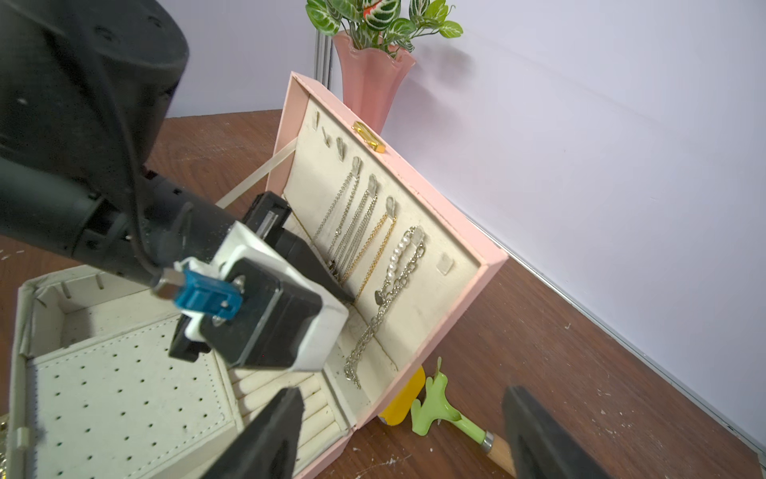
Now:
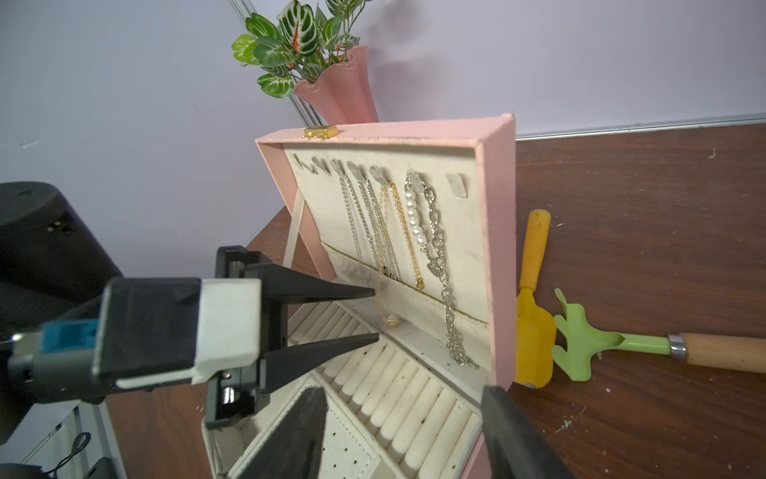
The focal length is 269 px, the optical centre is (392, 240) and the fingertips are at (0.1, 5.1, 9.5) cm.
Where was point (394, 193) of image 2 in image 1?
[390, 225]
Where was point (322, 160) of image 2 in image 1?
[344, 145]
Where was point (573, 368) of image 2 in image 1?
[418, 422]
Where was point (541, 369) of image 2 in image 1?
[397, 412]
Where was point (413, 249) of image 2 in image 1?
[373, 272]
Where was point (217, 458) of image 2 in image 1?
[28, 335]
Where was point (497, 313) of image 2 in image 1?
[411, 366]
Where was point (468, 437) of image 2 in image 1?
[323, 441]
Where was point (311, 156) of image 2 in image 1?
[337, 133]
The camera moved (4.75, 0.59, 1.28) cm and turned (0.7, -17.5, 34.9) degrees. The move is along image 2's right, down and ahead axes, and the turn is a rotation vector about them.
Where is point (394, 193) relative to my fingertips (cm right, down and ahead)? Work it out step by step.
Same point in image 1: (390, 225)
Lens distortion: small
Corrected for the turn = (390, 225) rotated by (-0.7, 17.5, -34.9) degrees = (462, 207)
Parallax in x = 462 - 394 = 68 px
Pixels from centre = 462 - 392 = 70 px
Depth = (focal length * move right - pixels from centre * move ahead) / parallax = (269 * 4.75 - 70 * 1.28) / 68 = (1277.75 - 89.6) / 68 = 1188.15 / 68 = 17.5 cm
Right of the camera ≈ 0.1 cm
Down from the camera ≈ -2.9 cm
From the fingertips = (right, down, depth) - fingertips = (0.1, -2.9, 17.5) - (0.1, 5.1, 9.5) = (0.0, -8.0, 8.0) cm
Would closing now pinch that exact spot? no
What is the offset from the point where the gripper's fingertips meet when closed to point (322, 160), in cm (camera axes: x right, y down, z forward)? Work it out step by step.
Same point in image 1: (344, 145)
Lens distortion: small
Corrected for the turn = (344, 145) rotated by (-0.7, 17.5, -34.9) degrees = (379, 171)
Parallax in x = 379 - 322 = 57 px
Pixels from centre = 379 - 392 = -13 px
Depth = (focal length * move right - pixels from centre * move ahead) / parallax = (269 * 4.75 - (-13) * 1.28) / 57 = (1277.75 - (-16.64)) / 57 = 1294.39 / 57 = 22.7 cm
Right of the camera ≈ -5.9 cm
Down from the camera ≈ -6.4 cm
From the fingertips = (right, down, depth) - fingertips = (-5.9, -6.4, 22.7) - (0.1, 5.1, 9.5) = (-6.0, -11.5, 13.2) cm
Would closing now pinch that exact spot? no
